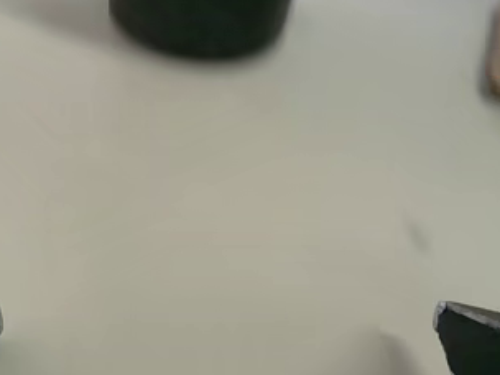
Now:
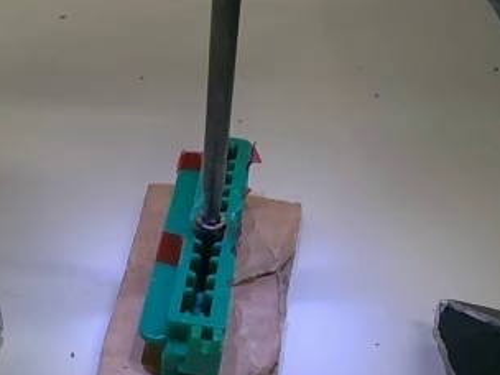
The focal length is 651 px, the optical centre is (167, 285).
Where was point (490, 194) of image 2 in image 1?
out of view
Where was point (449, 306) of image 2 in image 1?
on the gripper
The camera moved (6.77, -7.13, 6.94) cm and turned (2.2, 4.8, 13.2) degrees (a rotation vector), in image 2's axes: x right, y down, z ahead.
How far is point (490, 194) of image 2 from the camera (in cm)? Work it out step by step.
In image 1: out of view, so can't triangulate
Estimated depth ≈ 12.6 cm
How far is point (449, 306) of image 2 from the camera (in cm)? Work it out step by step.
In image 1: it moves with the camera, so can't triangulate
Estimated depth ≈ 10.3 cm
